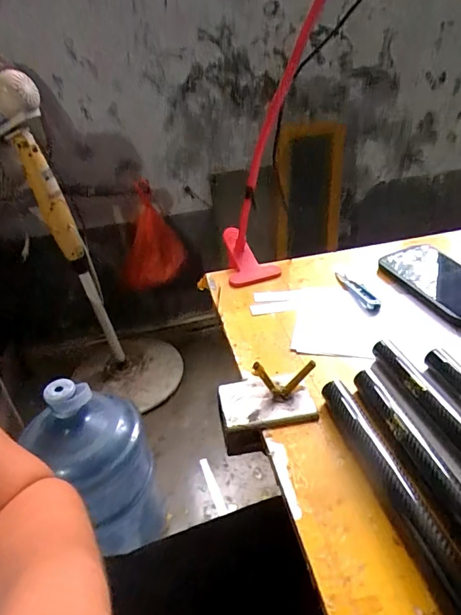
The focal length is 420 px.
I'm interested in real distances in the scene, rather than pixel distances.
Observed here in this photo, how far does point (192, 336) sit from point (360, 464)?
4.503ft

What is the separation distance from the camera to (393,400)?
36.0 centimetres

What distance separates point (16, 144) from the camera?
104.5cm

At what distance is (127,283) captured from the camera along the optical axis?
5.435 feet

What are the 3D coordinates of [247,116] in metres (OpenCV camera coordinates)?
(0.056, -0.634, 1.408)

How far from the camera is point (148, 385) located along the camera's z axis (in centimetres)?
141.4

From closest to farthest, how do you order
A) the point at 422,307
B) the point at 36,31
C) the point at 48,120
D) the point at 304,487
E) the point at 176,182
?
1. the point at 304,487
2. the point at 422,307
3. the point at 36,31
4. the point at 48,120
5. the point at 176,182

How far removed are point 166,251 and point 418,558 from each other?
1.359m

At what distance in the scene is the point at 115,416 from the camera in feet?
2.881

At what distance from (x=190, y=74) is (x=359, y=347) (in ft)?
4.141

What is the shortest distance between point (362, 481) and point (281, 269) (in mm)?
335

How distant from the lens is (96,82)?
1.281 meters

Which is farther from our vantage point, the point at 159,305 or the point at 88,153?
the point at 159,305

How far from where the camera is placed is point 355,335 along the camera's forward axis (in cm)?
45.6

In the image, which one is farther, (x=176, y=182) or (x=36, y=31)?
(x=176, y=182)

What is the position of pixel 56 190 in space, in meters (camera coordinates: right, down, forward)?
(-0.461, -0.310, 1.126)

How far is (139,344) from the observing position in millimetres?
1540

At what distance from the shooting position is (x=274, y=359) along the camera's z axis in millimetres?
436

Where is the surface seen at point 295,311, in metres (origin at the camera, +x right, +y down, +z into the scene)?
(0.076, 0.005, 0.497)

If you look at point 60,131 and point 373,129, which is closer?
point 60,131

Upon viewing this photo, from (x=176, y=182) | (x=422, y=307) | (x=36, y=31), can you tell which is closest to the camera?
(x=422, y=307)

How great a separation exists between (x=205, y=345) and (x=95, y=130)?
85.0cm

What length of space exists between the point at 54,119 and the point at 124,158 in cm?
24.1
